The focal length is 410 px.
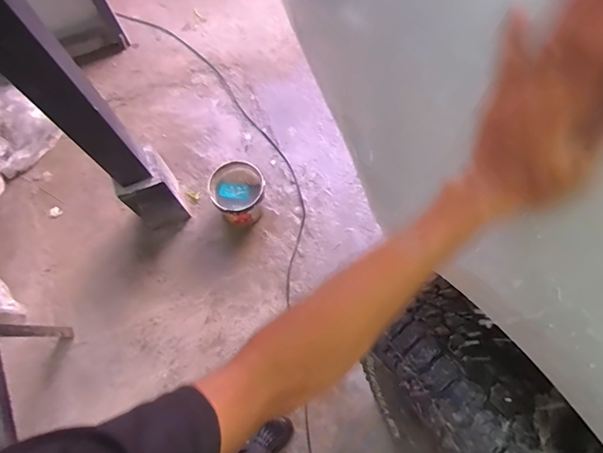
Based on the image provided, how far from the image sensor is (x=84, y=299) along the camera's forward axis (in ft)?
5.27

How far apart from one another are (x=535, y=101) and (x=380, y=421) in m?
1.27

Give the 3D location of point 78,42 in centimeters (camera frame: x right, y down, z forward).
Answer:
(-99.9, -82.3, 183.2)

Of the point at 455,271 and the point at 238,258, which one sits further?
the point at 238,258

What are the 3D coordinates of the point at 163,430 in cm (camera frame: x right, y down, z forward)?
(-9.7, 14.3, 28.5)

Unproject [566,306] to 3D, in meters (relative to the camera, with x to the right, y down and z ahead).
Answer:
(0.240, 0.072, 0.364)

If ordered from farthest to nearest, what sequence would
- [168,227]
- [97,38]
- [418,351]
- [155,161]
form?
[97,38] > [168,227] > [155,161] > [418,351]

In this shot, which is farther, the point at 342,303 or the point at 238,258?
the point at 238,258

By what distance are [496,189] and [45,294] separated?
1.75 metres

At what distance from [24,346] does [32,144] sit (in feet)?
2.76

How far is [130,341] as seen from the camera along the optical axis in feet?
5.01

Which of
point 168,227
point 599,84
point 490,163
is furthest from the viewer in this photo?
point 168,227

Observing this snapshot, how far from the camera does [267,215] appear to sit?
167.8 centimetres

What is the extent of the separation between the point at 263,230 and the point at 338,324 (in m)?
1.32

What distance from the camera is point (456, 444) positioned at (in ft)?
2.19

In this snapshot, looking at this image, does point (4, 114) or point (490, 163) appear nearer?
point (490, 163)

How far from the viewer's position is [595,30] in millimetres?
267

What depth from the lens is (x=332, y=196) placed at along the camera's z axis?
168.2 cm

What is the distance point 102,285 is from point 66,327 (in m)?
0.19

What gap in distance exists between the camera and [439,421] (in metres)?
0.69

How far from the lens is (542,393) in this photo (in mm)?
642

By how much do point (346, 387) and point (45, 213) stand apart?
1.40 m

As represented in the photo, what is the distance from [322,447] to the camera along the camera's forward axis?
4.466 feet
